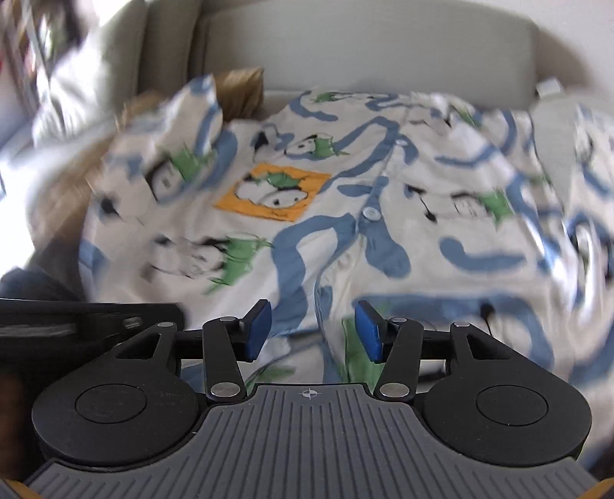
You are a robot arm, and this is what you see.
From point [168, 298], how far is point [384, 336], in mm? 175 millimeters
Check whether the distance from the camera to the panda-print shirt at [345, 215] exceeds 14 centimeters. yes
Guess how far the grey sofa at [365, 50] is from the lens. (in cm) 51.4 centimeters
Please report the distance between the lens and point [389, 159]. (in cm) 33.6 centimeters
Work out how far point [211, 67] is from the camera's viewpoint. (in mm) 688 millimeters
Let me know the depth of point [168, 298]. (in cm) 20.1 centimeters
